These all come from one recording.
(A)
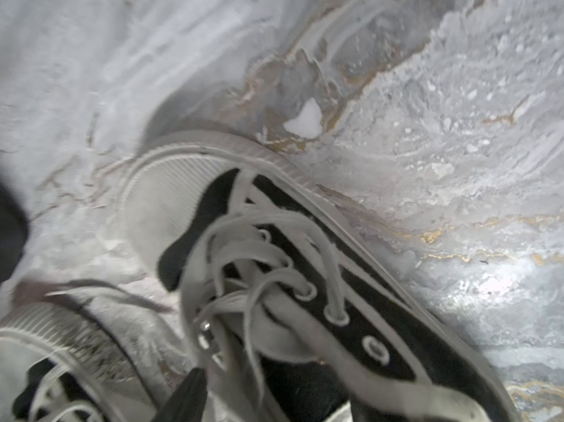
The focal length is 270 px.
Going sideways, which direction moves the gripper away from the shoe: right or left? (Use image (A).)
right
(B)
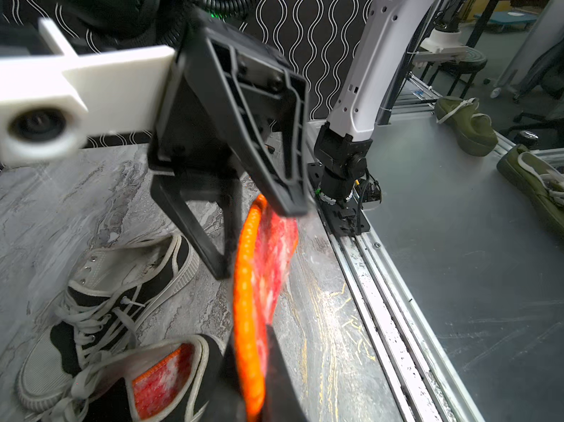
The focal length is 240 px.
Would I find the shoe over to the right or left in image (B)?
left
